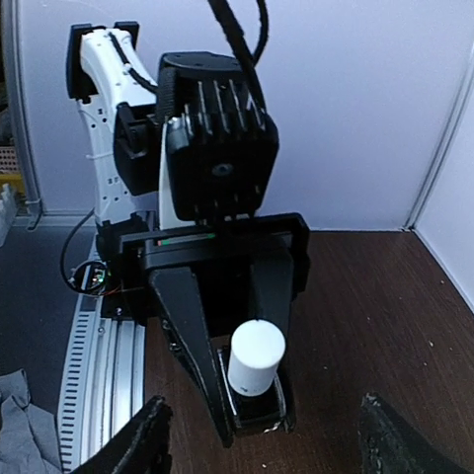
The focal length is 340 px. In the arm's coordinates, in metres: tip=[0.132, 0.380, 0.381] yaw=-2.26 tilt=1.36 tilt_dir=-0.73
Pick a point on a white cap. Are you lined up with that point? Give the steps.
White cap: pixel (259, 345)
Where the gripper would land, going straight down: below the image
Offset right in the image ≈ -0.004 m
Offset up in the image ≈ 0.015 m
Image right, in the arm's axes = (cos(yaw), sin(yaw)) = (cos(-2.26), sin(-2.26)) = (-0.636, -0.772)
Image up, in the arm's axes = (-sin(yaw), cos(yaw)) = (0.772, -0.636)
Move = offset right × image right + offset up × image up = -0.004 × (-0.636, -0.772) + 0.015 × (0.772, -0.636) = (0.014, -0.006) m
Target = tip + move = (0.132, 0.380) + (0.014, -0.006) = (0.146, 0.374) m
Length of the move = √(0.014² + (-0.006)²) = 0.015 m
Lined up (within 0.02 m)? 0.015 < 0.02, so yes
